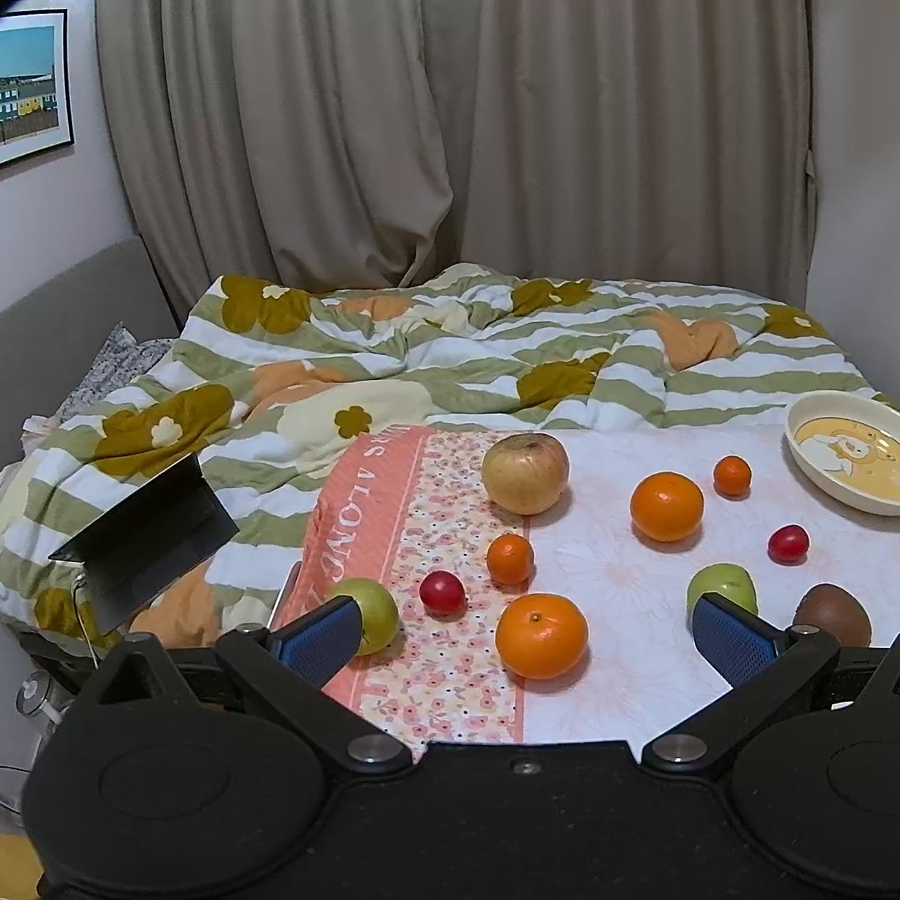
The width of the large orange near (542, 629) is 5.8 centimetres.
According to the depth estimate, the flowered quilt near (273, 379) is 96.8 centimetres from the camera.
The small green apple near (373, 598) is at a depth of 33.1 centimetres.
